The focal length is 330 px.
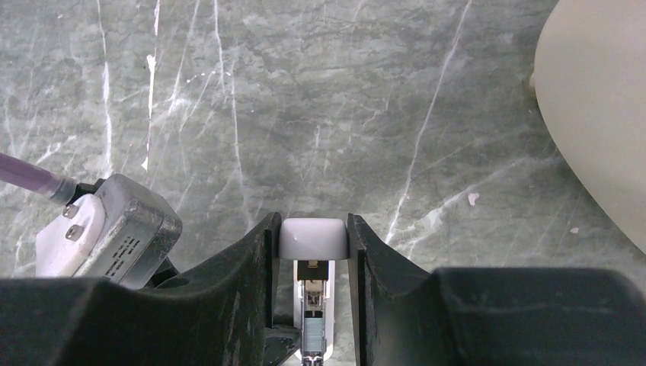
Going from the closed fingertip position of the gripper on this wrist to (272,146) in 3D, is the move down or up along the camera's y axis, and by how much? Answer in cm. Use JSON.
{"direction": "up", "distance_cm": 4.6}

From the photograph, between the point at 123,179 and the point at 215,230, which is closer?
the point at 123,179

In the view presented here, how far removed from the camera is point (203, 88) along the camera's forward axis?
0.26 metres

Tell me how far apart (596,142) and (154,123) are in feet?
1.00

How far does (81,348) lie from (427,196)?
0.24 metres

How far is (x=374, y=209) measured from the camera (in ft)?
0.83

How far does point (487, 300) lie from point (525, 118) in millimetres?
253

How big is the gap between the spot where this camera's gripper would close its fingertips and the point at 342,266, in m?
0.12

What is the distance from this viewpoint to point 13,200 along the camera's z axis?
10.92 inches

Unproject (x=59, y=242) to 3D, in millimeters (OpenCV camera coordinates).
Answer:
(-98, 22, 118)

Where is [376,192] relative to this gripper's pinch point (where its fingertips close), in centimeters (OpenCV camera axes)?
(4.2, -1.0, 10.3)

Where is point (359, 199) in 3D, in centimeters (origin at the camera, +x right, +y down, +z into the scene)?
(2.3, 1.4, 25.3)

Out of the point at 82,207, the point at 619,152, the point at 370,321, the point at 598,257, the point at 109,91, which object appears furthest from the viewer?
the point at 109,91

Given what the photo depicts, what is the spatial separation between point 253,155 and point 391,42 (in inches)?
5.39

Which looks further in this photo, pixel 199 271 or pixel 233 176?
pixel 233 176

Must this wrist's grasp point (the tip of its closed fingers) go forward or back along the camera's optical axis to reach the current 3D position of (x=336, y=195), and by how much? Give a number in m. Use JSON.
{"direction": "forward", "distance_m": 0.106}

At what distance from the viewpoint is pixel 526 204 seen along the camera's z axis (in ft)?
0.80

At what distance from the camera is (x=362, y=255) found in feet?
0.32

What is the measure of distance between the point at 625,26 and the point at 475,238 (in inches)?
6.16

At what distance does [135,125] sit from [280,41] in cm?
13.7

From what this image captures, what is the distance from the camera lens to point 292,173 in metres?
0.26

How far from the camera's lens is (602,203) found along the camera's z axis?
219 mm

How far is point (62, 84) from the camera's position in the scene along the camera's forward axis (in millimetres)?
273

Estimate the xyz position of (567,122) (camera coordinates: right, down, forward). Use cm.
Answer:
(14.4, -3.5, 19.7)

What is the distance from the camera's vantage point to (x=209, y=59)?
0.861 ft

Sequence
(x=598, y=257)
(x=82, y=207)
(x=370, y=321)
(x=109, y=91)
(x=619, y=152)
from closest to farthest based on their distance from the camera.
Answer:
(x=370, y=321), (x=82, y=207), (x=619, y=152), (x=598, y=257), (x=109, y=91)
